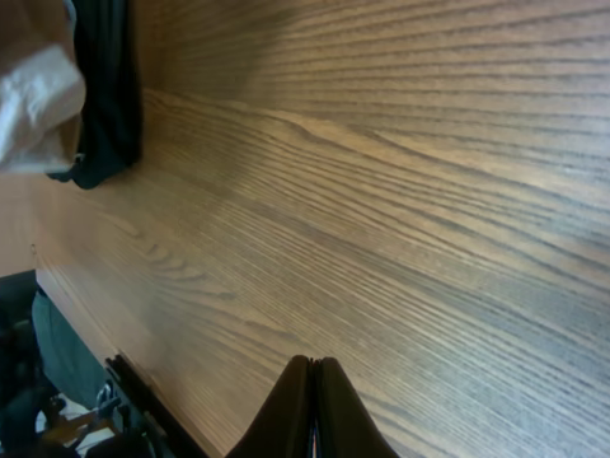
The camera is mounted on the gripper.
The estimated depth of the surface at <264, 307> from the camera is 0.343 metres.
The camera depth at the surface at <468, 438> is 0.231 metres.
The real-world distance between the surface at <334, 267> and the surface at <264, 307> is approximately 0.088 metres.
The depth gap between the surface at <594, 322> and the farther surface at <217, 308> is 0.212 metres.
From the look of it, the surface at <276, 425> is 0.062 metres from the camera.
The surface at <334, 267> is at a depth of 0.284 metres.
